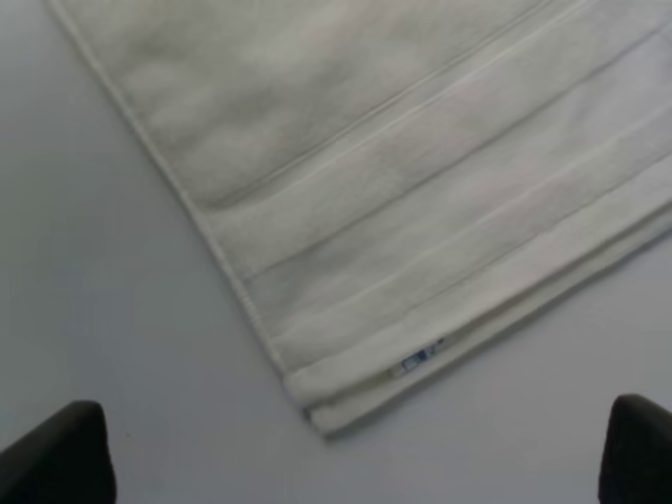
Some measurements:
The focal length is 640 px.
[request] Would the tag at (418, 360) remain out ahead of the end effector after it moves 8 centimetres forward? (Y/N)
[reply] Y
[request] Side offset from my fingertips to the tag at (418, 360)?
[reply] right 38 millimetres
